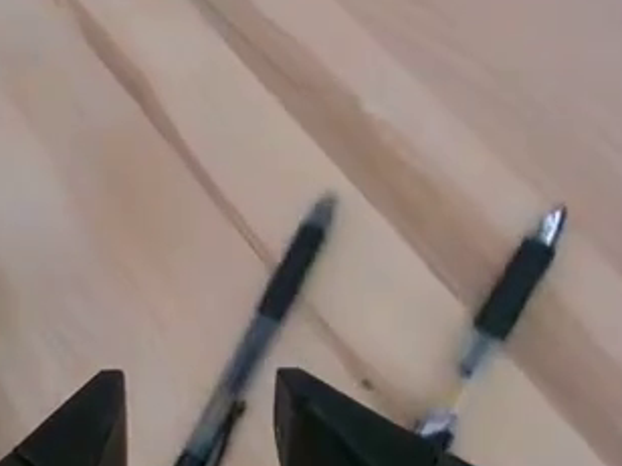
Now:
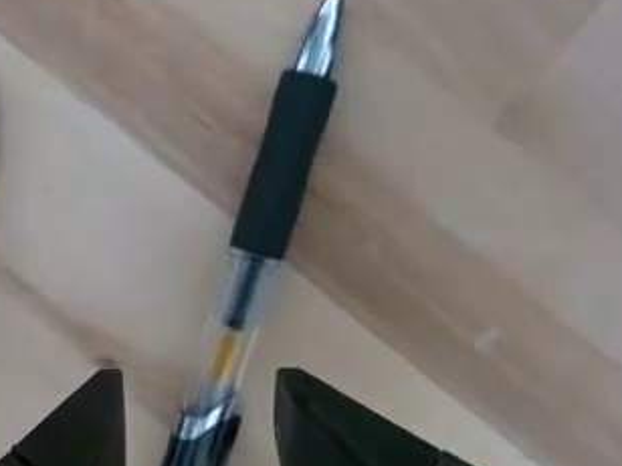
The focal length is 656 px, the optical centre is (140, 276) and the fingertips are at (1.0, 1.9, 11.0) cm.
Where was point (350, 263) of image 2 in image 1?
[545, 362]
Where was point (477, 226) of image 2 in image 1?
out of view
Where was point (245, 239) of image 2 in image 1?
[483, 321]
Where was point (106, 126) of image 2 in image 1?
[405, 248]
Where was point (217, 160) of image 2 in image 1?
[471, 281]
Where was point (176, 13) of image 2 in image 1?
[463, 196]
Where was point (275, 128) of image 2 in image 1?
[512, 268]
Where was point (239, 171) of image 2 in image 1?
[485, 291]
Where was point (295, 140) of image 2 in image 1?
[524, 277]
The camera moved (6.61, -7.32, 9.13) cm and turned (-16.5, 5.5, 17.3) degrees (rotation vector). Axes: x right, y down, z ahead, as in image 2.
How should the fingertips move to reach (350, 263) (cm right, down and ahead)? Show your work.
Same point in image 1: (545, 362)
Lens distortion: small
Corrected for the turn = (545, 362) rotated by (16.5, -5.5, -17.3) degrees = (452, 62)
Parallax in y = 62 − 263 = -201 px
Pixels from centre = 62 − 276 = -214 px
Depth = (focal length × move down − pixels from centre × move ahead) / parallax = (656 × (-7.32) − (-214) × 9.13) / (-201) = (-4801.92 − (-1953.82)) / (-201) = -2848.1 / (-201) = 14.2 cm
Right of the camera = (x − centre x) × depth / focal length = (350 − 140) × 14.2 / 656 = 4.5 cm
Down from the camera = (y − centre y) × depth / focal length = (263 − 276) × 14.2 / 656 = -0.3 cm
From the fingertips = (right, down, depth) − fingertips = (4.5, -0.3, 14.2) − (1.0, 1.9, 11.0) = (3.5, -2.2, 3.2) cm
Between the fingers? no
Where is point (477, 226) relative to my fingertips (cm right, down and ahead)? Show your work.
Same point in image 1: out of view, so can't triangulate
Depth ≈ 13.2 cm
Right of the camera = (x − centre x) × depth / focal length = (477 − 140) × 13.2 / 656 = 6.8 cm
Down from the camera = (y − centre y) × depth / focal length = (226 − 276) × 13.2 / 656 = -1.0 cm
From the fingertips = (right, down, depth) − fingertips = (6.8, -1.0, 13.2) − (1.0, 1.9, 11.0) = (5.8, -2.9, 2.2) cm
Between the fingers? no
